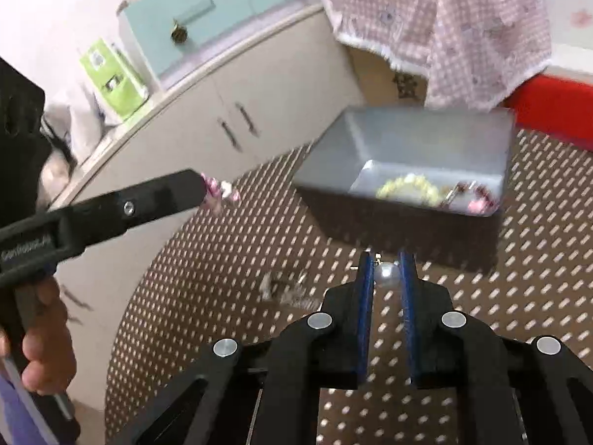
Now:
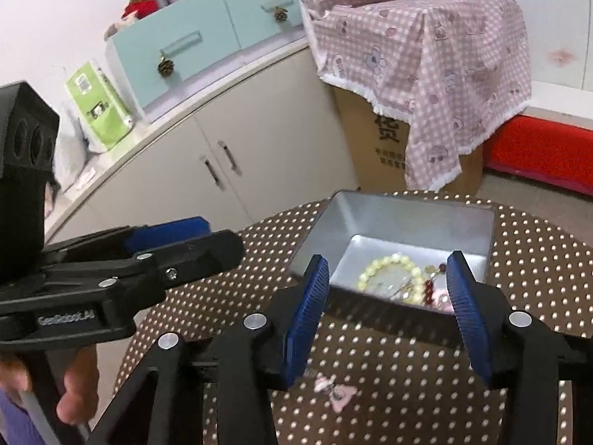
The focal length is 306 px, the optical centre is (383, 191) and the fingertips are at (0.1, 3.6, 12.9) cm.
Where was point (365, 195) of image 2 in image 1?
[373, 113]
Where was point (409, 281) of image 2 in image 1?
[424, 200]
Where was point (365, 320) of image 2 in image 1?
[374, 244]
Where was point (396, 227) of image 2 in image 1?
[409, 149]
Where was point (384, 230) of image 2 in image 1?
[398, 154]
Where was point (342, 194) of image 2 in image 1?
[349, 115]
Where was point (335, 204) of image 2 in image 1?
[344, 126]
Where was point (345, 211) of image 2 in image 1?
[355, 134]
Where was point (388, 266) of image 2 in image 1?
[402, 187]
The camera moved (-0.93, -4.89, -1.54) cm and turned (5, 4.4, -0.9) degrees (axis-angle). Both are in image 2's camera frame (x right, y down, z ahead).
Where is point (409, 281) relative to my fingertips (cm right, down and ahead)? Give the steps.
Match in image 1: (424, 200)
Lens distortion: small
Without the rotation = (424, 200) rotated by (-5, -4.4, 0.9) degrees = (400, 227)
Shift in y = 227 - 281 = -54 px
Pixels from centre = 227 - 191 = 36 px
Depth = (focal length · move down - pixels from centre · move ahead) / shift = (306 · (-4.89) - 36 · (-1.54)) / (-54) = (-1496.34 - (-55.44)) / (-54) = -1440.9 / (-54) = 26.7 cm
Right of the camera ≈ 2.3 cm
Down from the camera ≈ 8.1 cm
From the fingertips = (right, down, depth) - fingertips = (2.3, 8.1, 26.7) - (0.1, 3.6, 12.9) = (2.2, 4.5, 13.8) cm
Would closing now pinch that exact spot? no
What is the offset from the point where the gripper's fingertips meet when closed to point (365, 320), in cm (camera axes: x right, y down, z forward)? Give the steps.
Match in image 1: (374, 244)
Lens distortion: too large to triangulate
Depth ≈ 22.8 cm
Right of the camera ≈ -1.4 cm
Down from the camera ≈ 10.4 cm
From the fingertips = (right, down, depth) - fingertips = (-1.4, 10.4, 22.8) - (0.1, 3.6, 12.9) = (-1.5, 6.8, 9.9) cm
Would closing now pinch that exact spot? no
